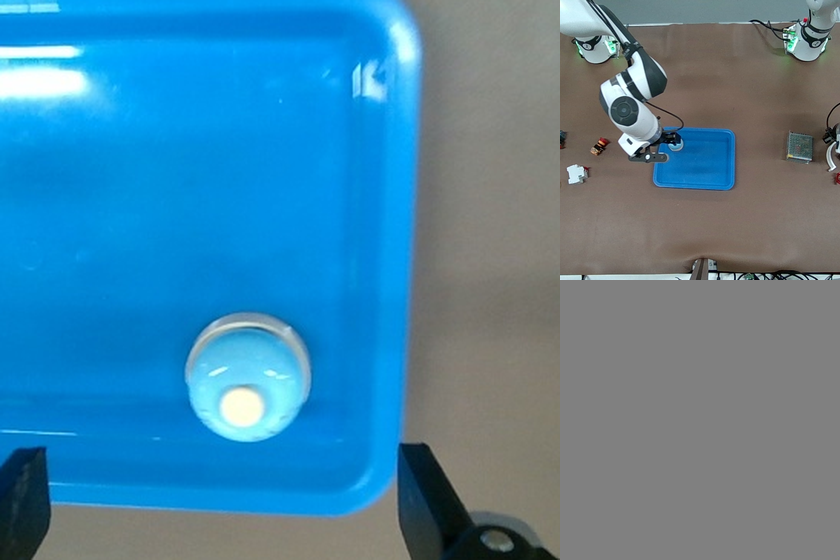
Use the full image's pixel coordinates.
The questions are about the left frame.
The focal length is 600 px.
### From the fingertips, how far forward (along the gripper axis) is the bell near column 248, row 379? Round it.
5 in

